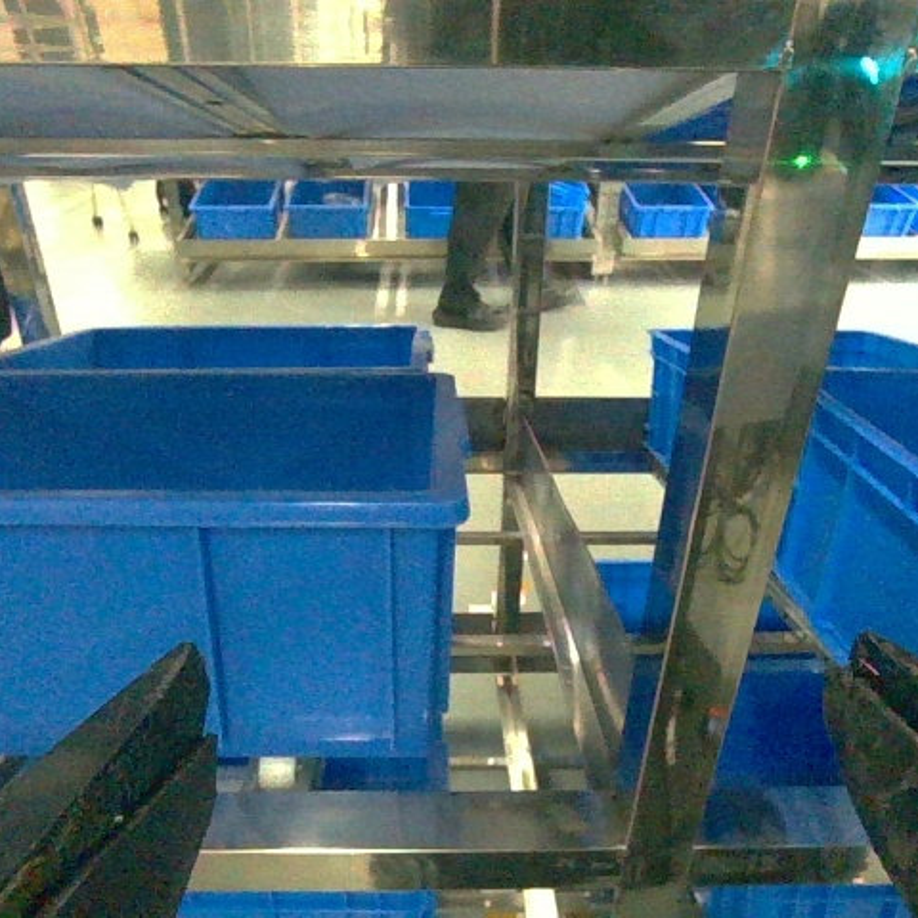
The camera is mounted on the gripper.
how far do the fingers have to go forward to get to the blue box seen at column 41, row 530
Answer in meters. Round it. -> 0.26 metres.
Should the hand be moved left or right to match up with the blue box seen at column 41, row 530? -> Left.
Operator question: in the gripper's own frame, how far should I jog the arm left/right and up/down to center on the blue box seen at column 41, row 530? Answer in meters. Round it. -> 0.23 metres left and 0.16 metres down.
